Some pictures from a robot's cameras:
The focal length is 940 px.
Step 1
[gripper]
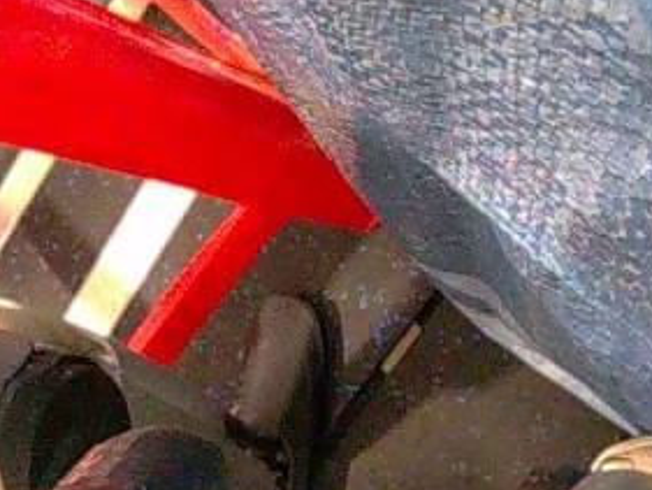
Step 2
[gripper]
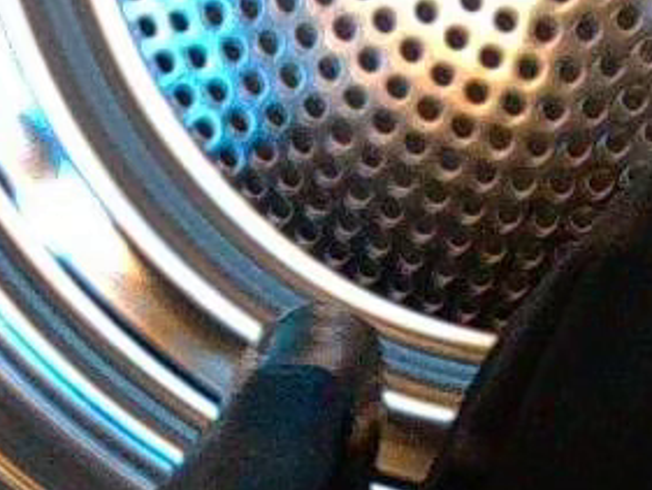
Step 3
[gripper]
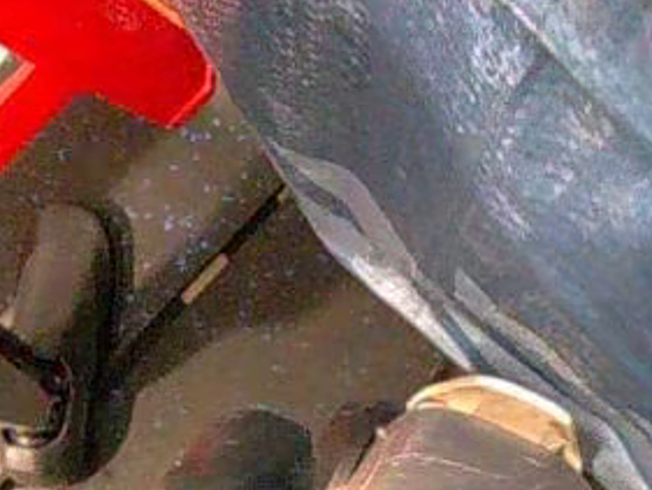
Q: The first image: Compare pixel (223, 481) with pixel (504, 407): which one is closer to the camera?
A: pixel (223, 481)
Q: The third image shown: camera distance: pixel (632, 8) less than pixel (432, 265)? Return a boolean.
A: true
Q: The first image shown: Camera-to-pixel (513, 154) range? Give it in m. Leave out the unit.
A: 0.132
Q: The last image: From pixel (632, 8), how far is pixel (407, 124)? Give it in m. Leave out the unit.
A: 0.084
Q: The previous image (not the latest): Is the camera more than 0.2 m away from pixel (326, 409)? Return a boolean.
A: false
